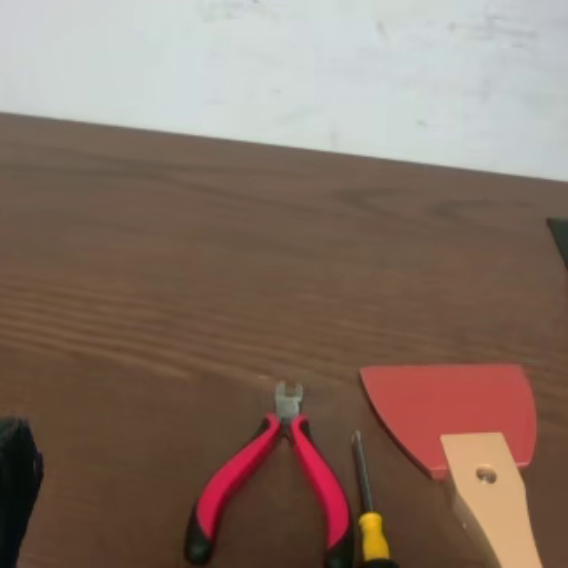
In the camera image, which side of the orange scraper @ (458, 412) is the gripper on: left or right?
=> Left.
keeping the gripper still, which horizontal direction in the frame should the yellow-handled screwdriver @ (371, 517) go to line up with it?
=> Left.
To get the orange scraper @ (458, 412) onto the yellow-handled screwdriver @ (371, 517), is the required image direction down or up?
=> Down.
